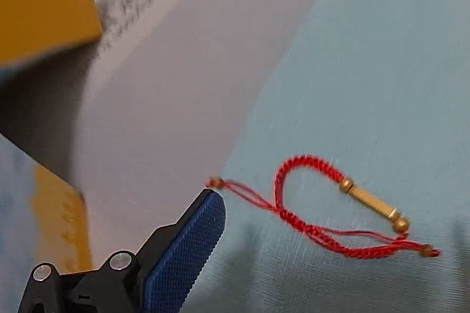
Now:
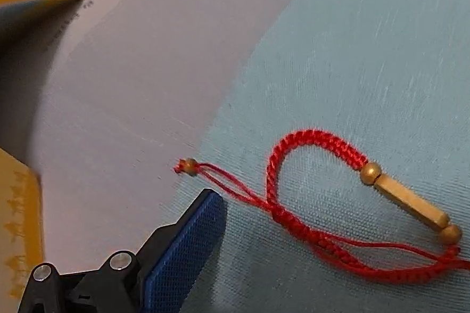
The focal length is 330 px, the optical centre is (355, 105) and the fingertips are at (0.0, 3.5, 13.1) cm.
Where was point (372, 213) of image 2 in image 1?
[348, 212]
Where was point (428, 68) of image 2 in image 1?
[392, 105]
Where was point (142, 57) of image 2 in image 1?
[166, 98]
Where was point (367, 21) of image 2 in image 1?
[346, 67]
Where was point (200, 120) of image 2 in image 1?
[222, 148]
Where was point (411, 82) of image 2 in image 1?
[379, 114]
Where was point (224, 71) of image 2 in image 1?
[237, 110]
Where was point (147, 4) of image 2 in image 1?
[163, 50]
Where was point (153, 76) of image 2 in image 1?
[178, 114]
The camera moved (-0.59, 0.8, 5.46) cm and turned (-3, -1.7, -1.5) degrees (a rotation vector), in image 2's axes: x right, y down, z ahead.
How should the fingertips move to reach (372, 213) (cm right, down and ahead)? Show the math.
In image 1: (348, 212)
Lens distortion: too large to triangulate
Depth by eye ≈ 11.4 cm
Right of the camera ≈ 0.6 cm
Down from the camera ≈ 3.9 cm
Offset = (right, down, depth) − fingertips = (0.6, 3.9, 11.4) − (0.0, 3.5, 13.1) = (0.6, 0.4, -1.7) cm
Is that point where the fingertips would close? yes
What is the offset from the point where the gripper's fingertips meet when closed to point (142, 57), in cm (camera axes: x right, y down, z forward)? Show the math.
In image 1: (166, 98)
Lens distortion: too large to triangulate
Depth by eye ≈ 16.5 cm
Right of the camera ≈ -12.7 cm
Down from the camera ≈ -2.8 cm
Offset = (right, down, depth) − fingertips = (-12.7, -2.8, 16.5) − (0.0, 3.5, 13.1) = (-12.7, -6.3, 3.4) cm
Is that point where the fingertips would close? no
